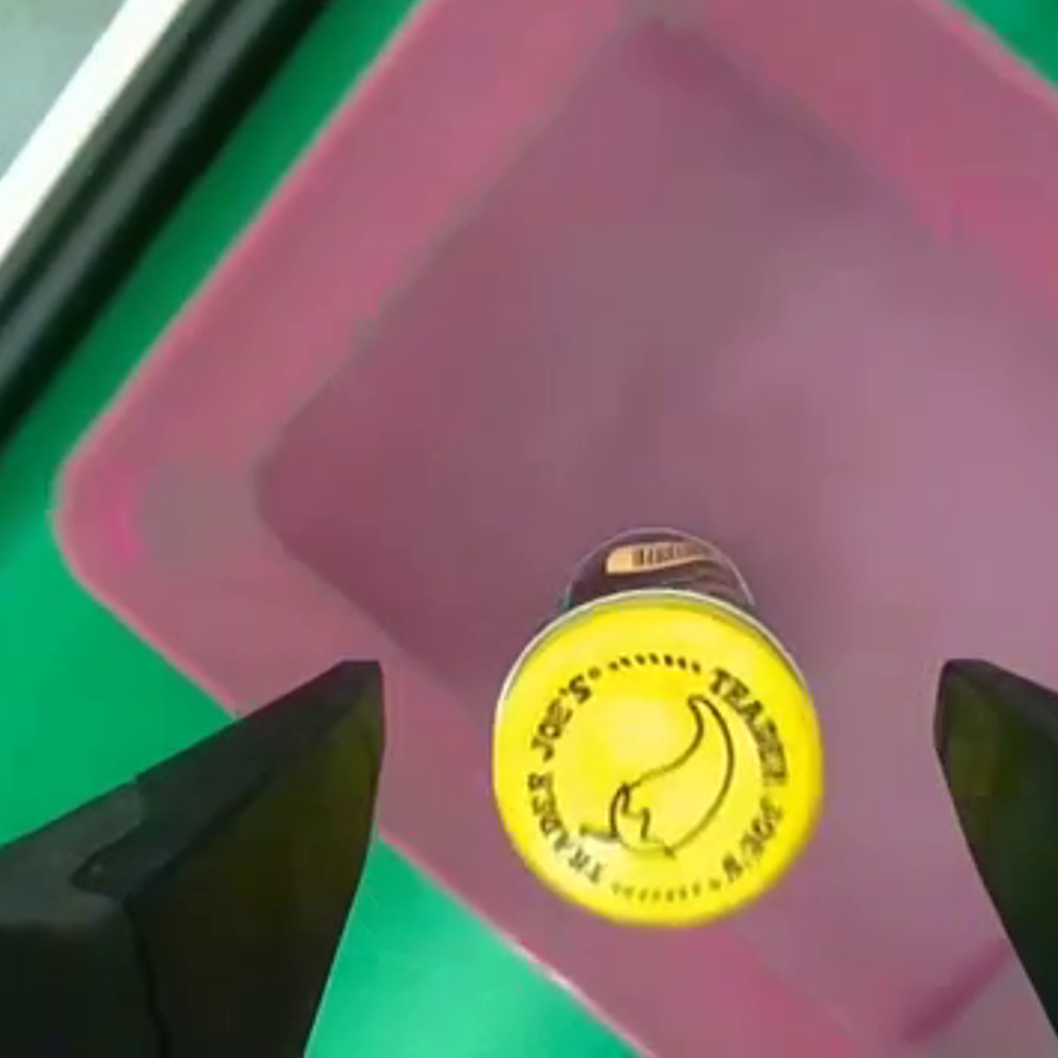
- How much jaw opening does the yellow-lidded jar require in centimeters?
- Around 4.8 cm
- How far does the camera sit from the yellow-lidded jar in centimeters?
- Around 14.0 cm
